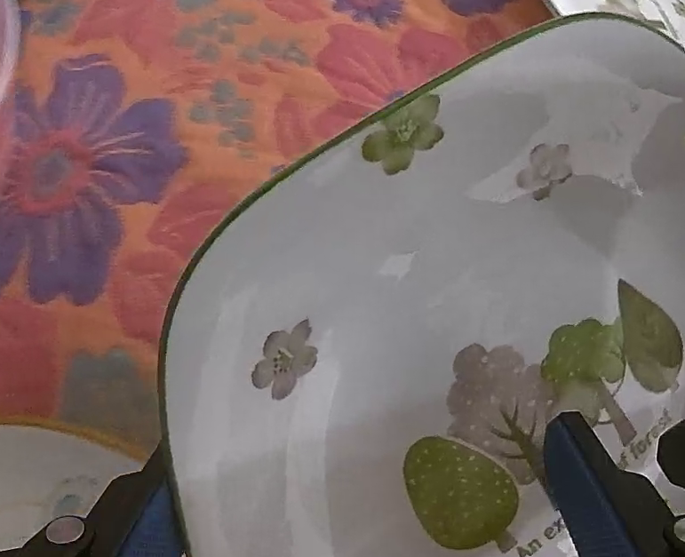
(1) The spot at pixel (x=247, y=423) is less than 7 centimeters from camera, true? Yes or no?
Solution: No
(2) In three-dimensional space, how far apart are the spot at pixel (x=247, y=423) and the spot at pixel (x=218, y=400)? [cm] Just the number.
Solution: 0.9
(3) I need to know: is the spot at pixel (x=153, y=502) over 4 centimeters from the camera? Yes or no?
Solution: Yes
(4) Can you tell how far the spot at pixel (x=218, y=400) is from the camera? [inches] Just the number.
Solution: 3.7
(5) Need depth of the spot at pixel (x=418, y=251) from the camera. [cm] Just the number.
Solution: 11.1
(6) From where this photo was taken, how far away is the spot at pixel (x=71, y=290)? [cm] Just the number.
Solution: 18.9
